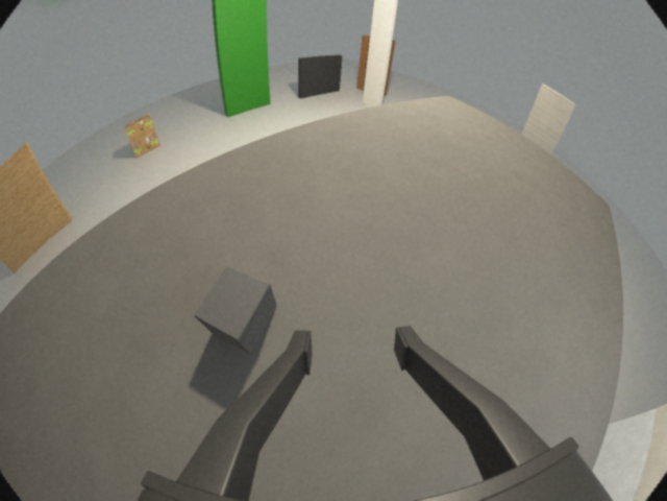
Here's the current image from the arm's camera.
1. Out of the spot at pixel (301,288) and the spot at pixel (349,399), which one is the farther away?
the spot at pixel (301,288)
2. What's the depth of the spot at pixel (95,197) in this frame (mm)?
about 1319 millimetres
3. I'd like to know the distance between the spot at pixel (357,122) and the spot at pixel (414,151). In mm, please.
about 173 millimetres
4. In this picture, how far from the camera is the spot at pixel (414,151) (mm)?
about 492 millimetres
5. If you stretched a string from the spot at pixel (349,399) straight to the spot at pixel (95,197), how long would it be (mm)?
about 2306 millimetres
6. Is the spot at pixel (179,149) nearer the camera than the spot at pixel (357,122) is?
no
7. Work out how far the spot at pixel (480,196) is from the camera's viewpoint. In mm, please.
about 415 millimetres
